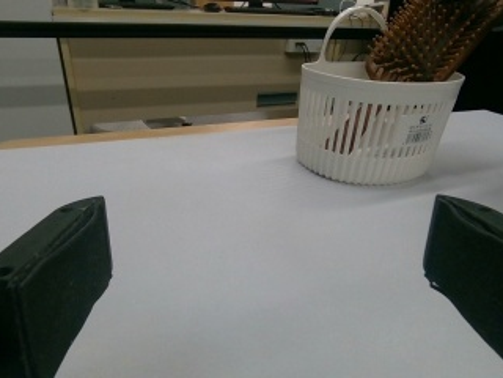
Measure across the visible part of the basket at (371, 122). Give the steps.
True size ≈ 14.2 cm
Edge pixels: (302, 75), (442, 128)
Size in pixels = √((442 − 302)² + (128 − 75)²) = 150 px
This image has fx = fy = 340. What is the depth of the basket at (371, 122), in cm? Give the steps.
Depth = focal length × true size ÷ size in pixels = 340 × 14.2 ÷ 150 = 32.2 cm
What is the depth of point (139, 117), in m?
1.46
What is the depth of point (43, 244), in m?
0.07
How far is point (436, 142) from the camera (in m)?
0.34
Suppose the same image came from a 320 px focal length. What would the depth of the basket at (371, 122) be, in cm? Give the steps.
Depth = focal length × true size ÷ size in pixels = 320 × 14.2 ÷ 150 = 30.3 cm
